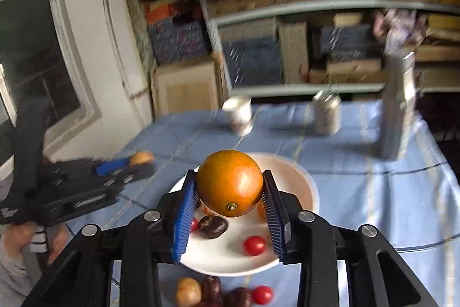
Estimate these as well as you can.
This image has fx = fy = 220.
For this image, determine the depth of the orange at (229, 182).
105 mm

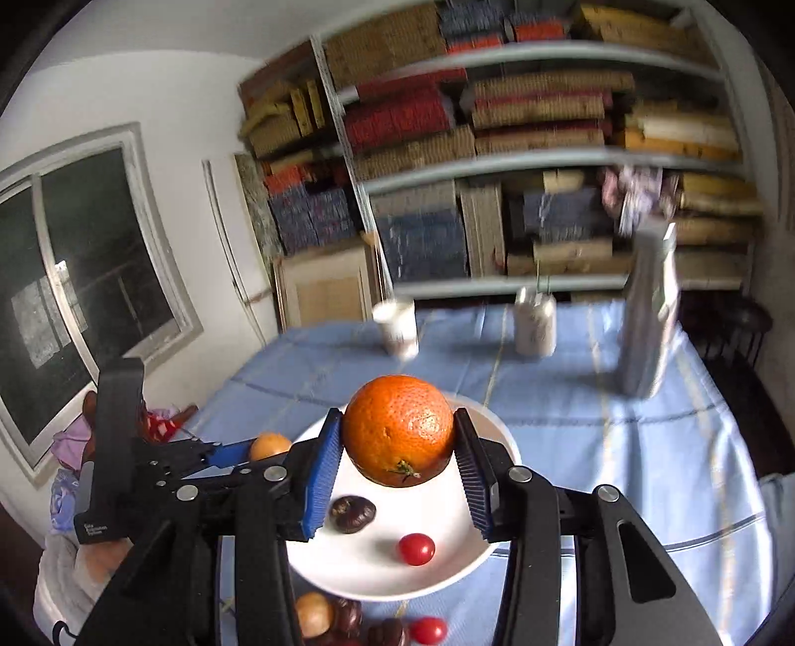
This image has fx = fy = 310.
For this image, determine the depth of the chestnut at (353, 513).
250 mm

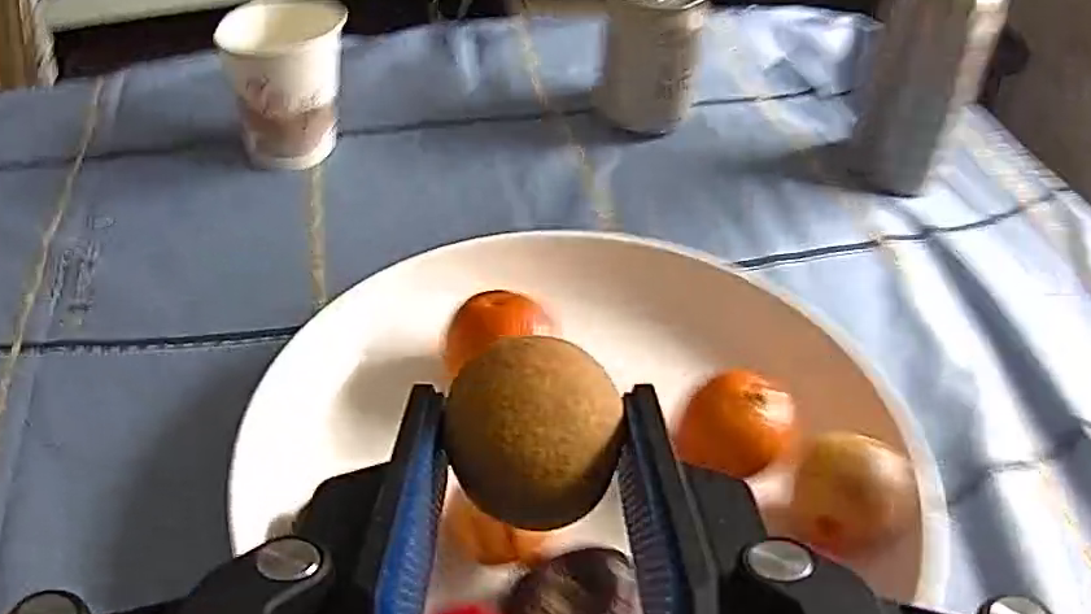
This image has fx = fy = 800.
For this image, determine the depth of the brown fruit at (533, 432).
107 mm

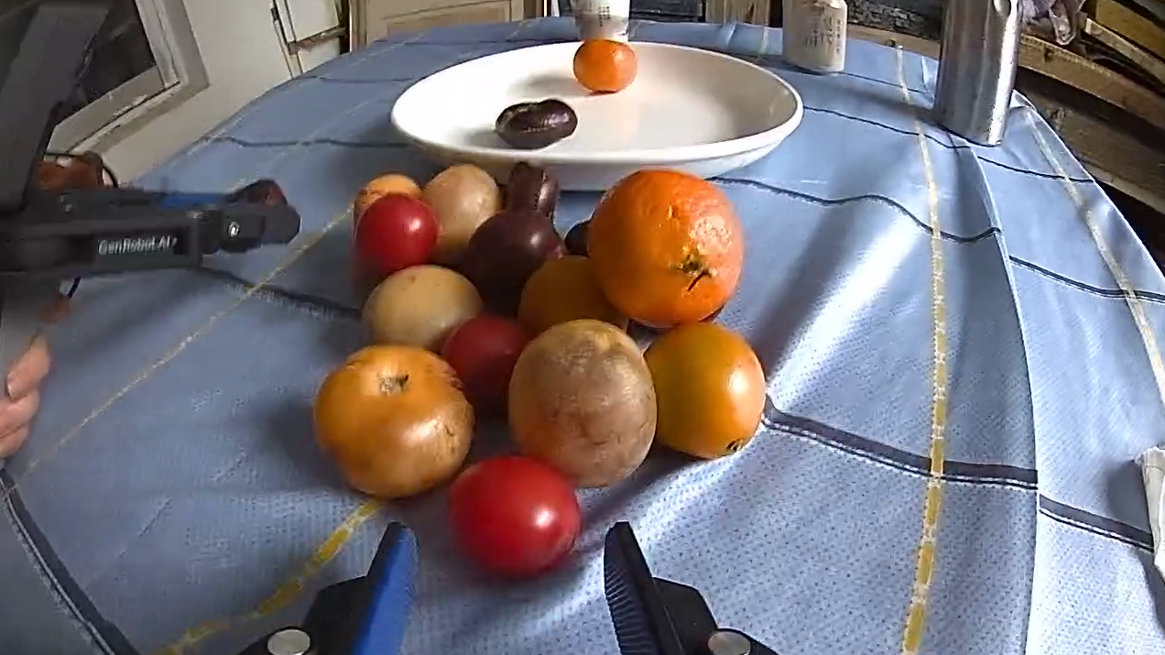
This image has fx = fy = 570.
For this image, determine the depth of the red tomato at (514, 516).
126 mm

